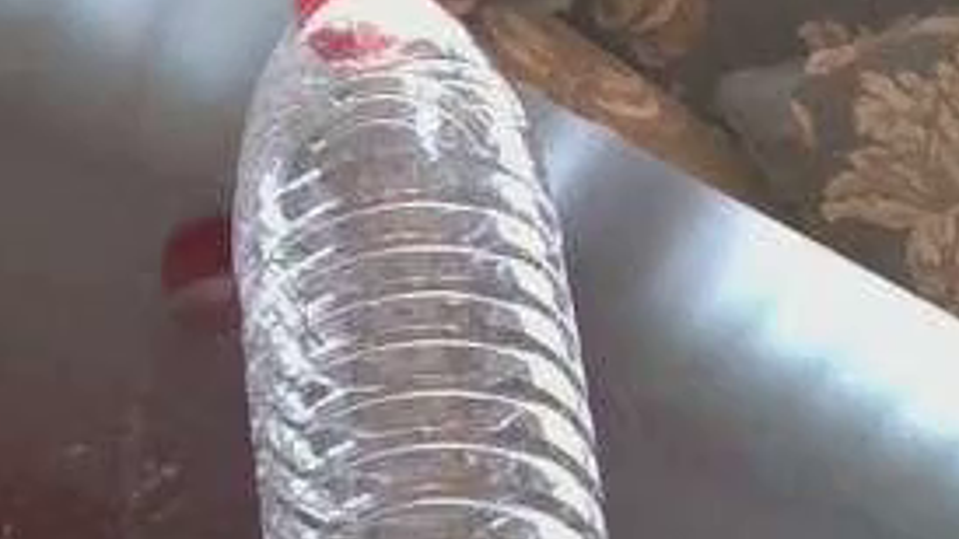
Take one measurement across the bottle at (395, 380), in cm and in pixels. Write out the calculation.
Physical size: about 6.1 cm
Edge pixels: (248, 399), (582, 357)
Size in pixels = sqrt((582 - 248)^2 + (399 - 357)^2) = 337 px
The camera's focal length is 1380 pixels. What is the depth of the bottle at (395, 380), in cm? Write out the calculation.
Distance = focal length * physical size / size in pixels = 1380 * 6.1 / 337 = 25.0 cm
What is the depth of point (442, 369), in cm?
24.1
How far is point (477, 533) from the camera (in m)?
0.228
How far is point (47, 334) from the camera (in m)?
0.271
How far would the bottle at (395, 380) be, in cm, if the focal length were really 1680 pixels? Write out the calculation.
Distance = focal length * physical size / size in pixels = 1680 * 6.1 / 337 = 30.4 cm
